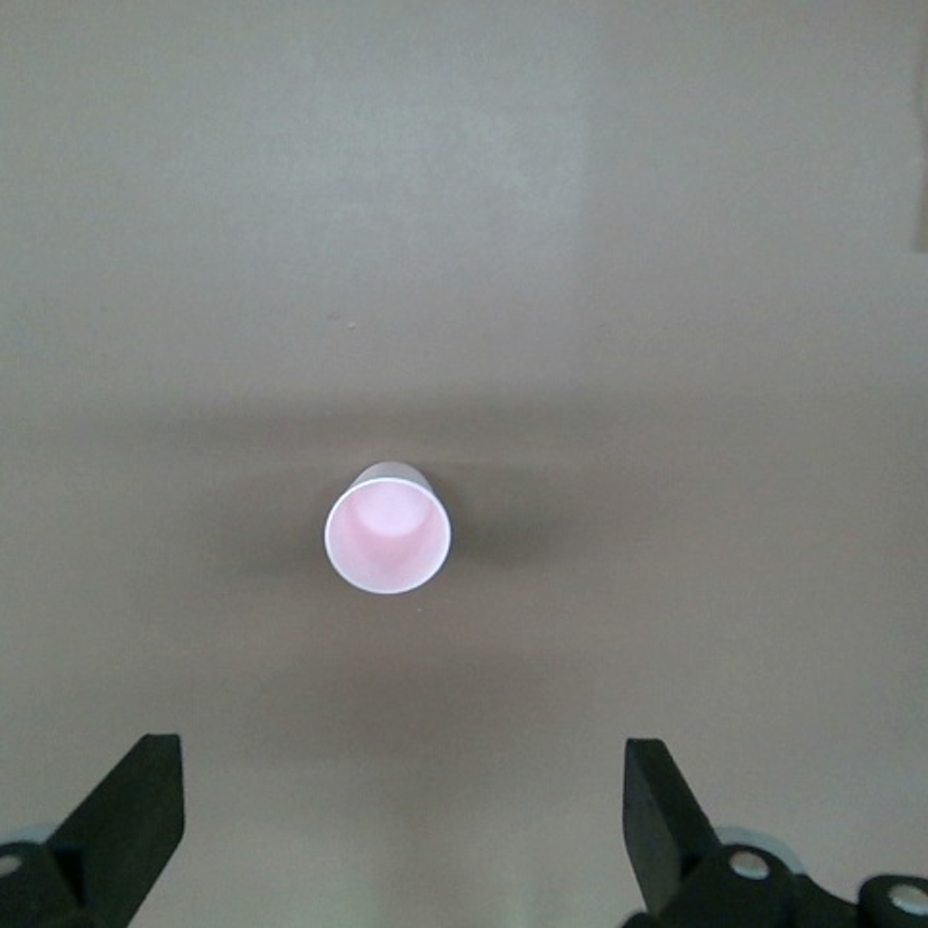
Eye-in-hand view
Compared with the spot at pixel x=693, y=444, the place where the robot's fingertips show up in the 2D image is lower.
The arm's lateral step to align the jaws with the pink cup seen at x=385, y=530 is 4cm to the left.
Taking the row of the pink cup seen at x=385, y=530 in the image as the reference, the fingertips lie below it.
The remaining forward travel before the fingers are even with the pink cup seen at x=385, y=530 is 38cm.
